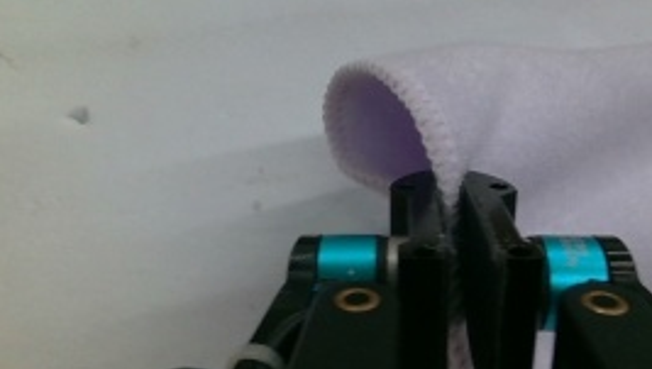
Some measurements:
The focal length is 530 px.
What's the distance from my viewpoint to the spot at (206, 230) (cm)? Round it. Tell me briefly.
Answer:
About 15 centimetres.
quick q: the spot at (233, 326) under 30 centimetres from the cam? (Y/N)
Answer:
Y
Can you measure the spot at (206, 230) to the spot at (328, 186) (cm)? Round it. Tell me briefly.
Answer:
approx 4 centimetres
